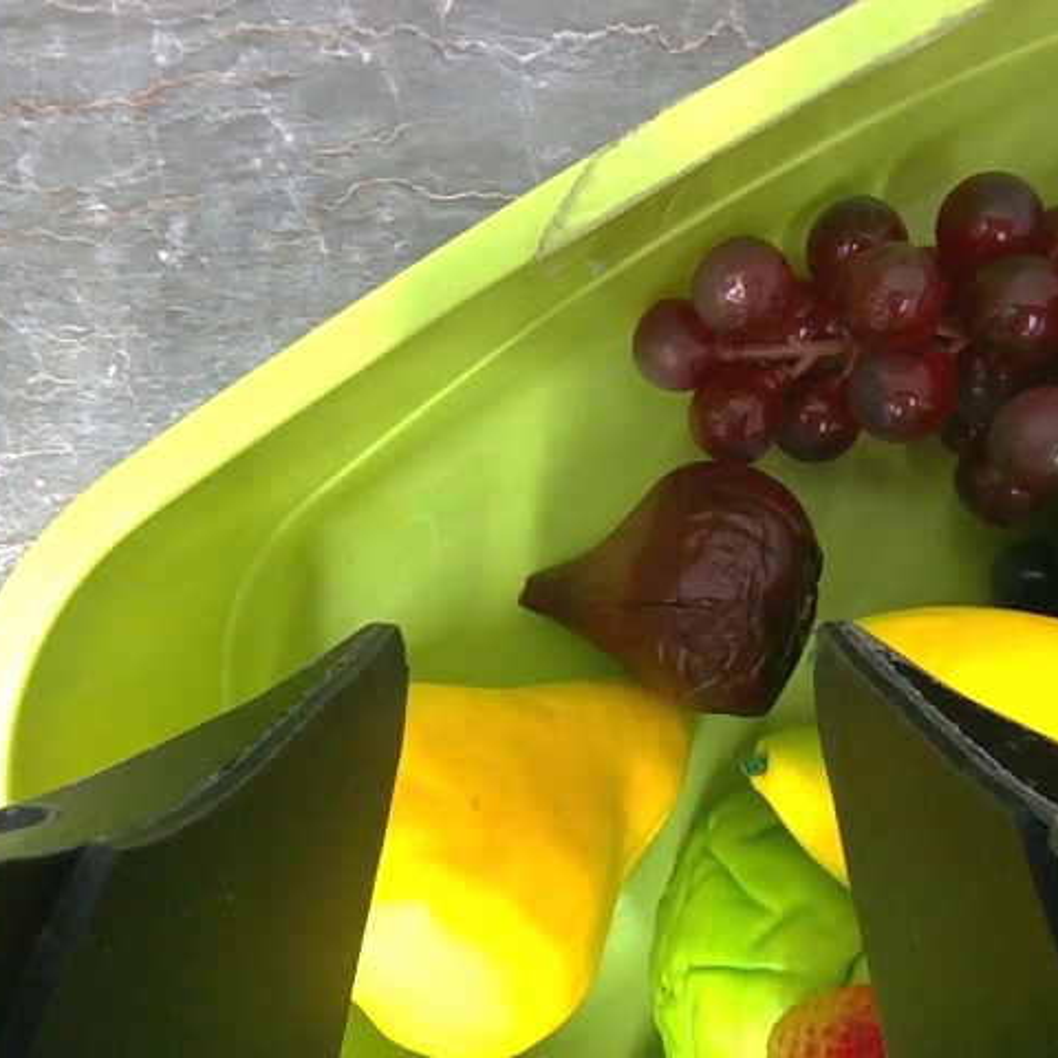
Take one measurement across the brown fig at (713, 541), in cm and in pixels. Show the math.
Real size ≈ 4.7 cm
Edge pixels: (630, 673), (759, 470)
Size in the image = sqrt((759 - 630)^2 + (673 - 470)^2) = 241 px
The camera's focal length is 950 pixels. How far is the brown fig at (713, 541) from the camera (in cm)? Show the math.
Distance from the camera = focal length * real size / size in the image = 950 * 4.7 / 241 = 18.5 cm
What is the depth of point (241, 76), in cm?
20.1
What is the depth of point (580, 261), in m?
0.15
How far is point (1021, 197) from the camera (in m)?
0.18
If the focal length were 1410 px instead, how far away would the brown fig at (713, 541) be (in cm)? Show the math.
Distance from the camera = focal length * real size / size in the image = 1410 * 4.7 / 241 = 27.5 cm
